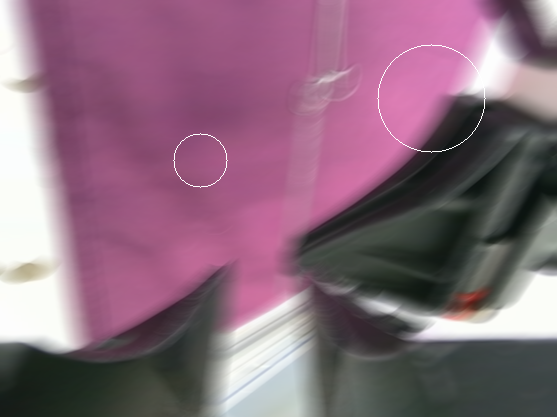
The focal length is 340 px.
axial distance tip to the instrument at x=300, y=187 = 167 millimetres
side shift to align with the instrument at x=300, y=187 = right 26 millimetres
